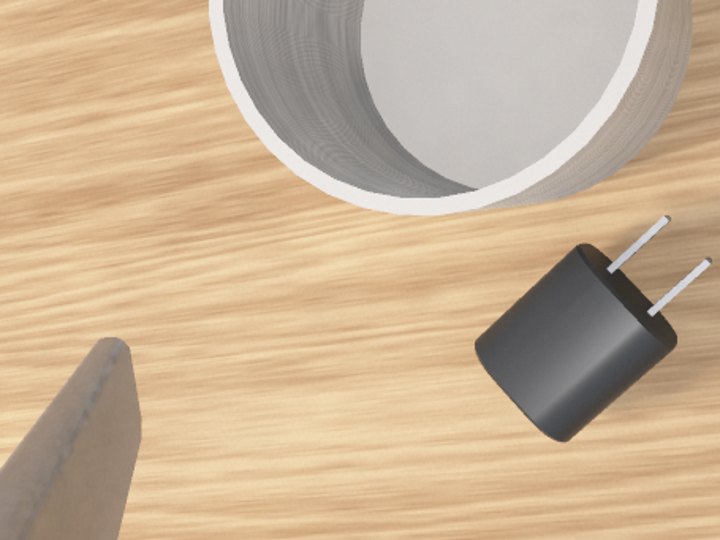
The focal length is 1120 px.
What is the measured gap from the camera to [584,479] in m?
0.270

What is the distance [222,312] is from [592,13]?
0.123m

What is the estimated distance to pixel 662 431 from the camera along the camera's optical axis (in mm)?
263

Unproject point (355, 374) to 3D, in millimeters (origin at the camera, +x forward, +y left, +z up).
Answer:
(288, 1, -27)

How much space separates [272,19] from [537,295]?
0.082 m

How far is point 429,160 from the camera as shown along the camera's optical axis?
0.895 feet

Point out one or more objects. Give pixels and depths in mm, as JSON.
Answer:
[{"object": "mug", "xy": [440, 16], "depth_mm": 269}, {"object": "charger", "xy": [578, 339], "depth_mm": 240}]

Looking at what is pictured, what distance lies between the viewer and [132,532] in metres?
0.315

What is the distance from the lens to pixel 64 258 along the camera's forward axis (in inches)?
12.44

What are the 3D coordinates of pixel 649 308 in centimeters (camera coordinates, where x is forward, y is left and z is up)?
(25.3, -6.5, -0.9)

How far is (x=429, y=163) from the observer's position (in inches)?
10.74

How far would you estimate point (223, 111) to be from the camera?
29.5 cm

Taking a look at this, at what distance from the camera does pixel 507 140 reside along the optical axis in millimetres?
266
